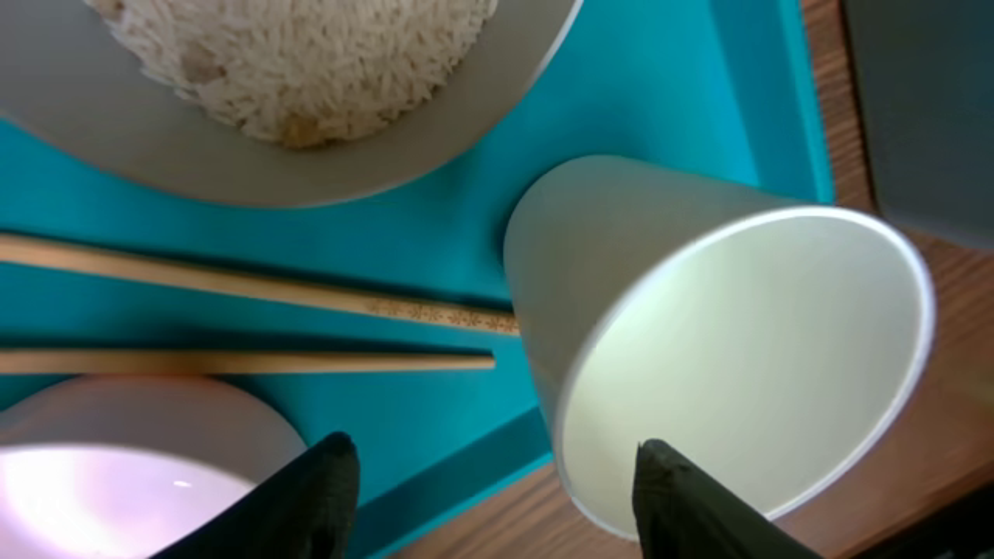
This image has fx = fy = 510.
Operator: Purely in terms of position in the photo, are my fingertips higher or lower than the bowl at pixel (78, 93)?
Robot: lower
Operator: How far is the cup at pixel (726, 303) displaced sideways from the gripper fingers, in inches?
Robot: right 2.4 in
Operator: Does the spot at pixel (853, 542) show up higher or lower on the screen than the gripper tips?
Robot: lower
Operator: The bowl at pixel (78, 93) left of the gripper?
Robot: yes
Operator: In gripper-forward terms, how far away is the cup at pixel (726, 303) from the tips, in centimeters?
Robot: about 4.4 cm
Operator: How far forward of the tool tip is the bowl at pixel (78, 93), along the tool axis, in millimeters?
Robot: about 28 mm
